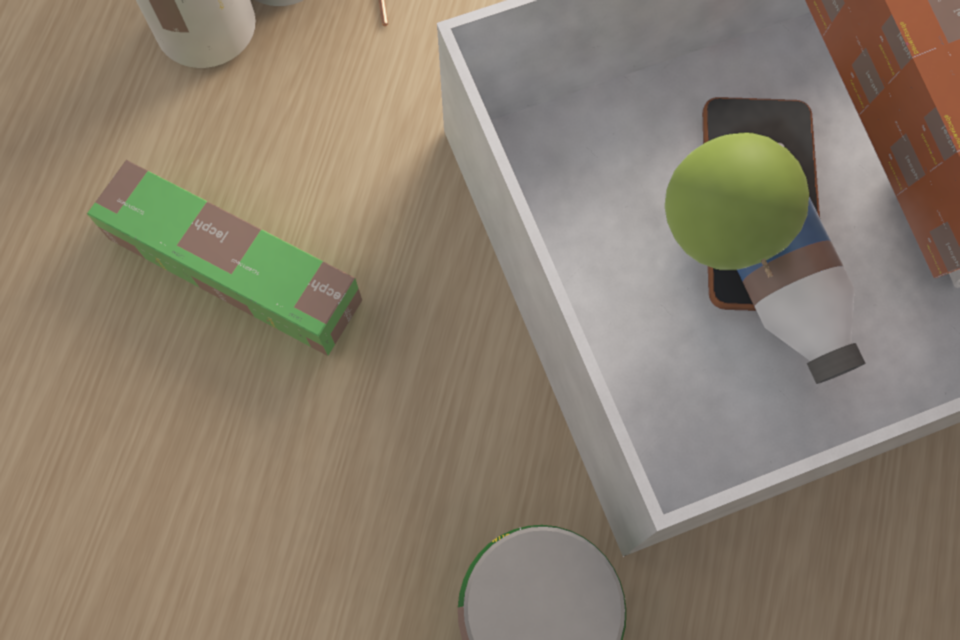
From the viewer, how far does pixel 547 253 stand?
521 mm

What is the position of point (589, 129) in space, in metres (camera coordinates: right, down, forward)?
(0.073, -0.127, 0.676)

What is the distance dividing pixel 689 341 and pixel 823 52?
234 millimetres

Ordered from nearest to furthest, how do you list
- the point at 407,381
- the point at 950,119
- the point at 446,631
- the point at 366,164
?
1. the point at 950,119
2. the point at 446,631
3. the point at 407,381
4. the point at 366,164

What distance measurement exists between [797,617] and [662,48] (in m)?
0.369

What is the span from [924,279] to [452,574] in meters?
0.349

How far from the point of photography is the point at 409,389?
0.621 meters

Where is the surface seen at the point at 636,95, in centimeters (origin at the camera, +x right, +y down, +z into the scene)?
(10.6, -15.2, 68.5)

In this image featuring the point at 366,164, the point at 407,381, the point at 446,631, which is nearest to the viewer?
the point at 446,631

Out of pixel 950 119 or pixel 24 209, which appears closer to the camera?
pixel 950 119

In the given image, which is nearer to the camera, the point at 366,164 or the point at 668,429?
the point at 668,429

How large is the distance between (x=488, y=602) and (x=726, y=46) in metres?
0.420

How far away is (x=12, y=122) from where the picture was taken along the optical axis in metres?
0.681

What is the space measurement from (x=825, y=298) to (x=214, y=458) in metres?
0.369

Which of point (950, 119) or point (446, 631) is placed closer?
point (950, 119)

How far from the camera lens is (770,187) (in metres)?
0.518

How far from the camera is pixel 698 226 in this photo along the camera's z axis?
53.1 cm

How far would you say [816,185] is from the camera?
0.654 metres

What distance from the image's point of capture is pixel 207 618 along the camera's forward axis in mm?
578

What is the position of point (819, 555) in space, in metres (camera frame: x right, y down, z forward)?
(0.198, 0.137, 0.589)

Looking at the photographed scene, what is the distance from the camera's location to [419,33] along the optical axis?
704mm

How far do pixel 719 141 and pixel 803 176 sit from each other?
48 mm

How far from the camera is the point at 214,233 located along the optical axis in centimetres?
61.0
